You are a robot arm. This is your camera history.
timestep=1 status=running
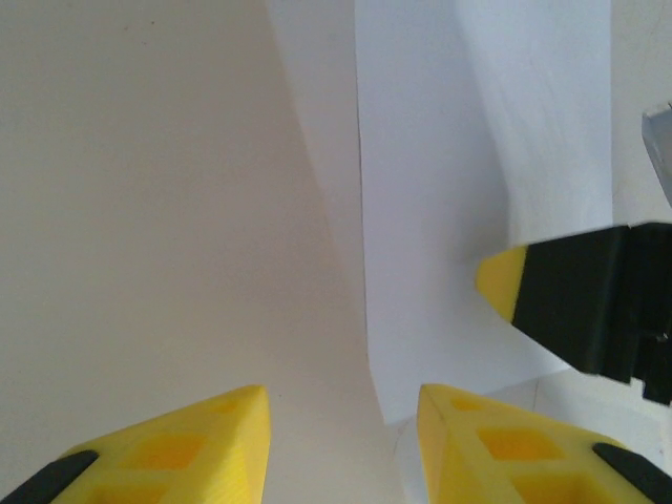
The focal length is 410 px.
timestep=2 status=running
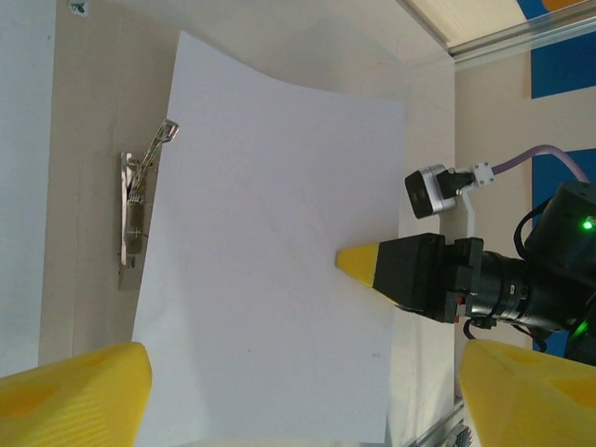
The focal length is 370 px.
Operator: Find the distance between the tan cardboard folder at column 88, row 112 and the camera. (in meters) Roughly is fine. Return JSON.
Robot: {"answer_m": 0.25}
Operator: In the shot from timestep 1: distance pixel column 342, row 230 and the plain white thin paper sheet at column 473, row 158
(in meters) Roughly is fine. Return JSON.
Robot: {"answer_m": 0.09}
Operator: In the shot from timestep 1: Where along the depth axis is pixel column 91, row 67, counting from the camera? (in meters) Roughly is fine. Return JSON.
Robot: {"answer_m": 0.14}
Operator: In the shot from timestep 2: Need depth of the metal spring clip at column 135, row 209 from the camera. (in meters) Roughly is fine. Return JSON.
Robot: {"answer_m": 0.26}
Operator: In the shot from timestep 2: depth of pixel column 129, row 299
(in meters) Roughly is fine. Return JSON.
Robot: {"answer_m": 0.26}
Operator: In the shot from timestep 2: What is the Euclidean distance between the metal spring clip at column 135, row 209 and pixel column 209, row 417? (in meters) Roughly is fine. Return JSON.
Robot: {"answer_m": 0.16}
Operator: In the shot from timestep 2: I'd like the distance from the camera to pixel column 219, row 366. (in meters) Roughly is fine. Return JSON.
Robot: {"answer_m": 0.28}
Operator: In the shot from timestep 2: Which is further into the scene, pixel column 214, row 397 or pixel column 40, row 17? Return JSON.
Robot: {"answer": "pixel column 214, row 397"}
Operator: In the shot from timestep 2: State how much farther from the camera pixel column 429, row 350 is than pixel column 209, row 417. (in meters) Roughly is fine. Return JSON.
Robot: {"answer_m": 0.37}
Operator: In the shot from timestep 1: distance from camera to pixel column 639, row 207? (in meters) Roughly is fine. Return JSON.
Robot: {"answer_m": 0.32}
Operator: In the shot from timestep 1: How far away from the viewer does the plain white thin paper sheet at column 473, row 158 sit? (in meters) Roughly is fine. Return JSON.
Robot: {"answer_m": 0.23}
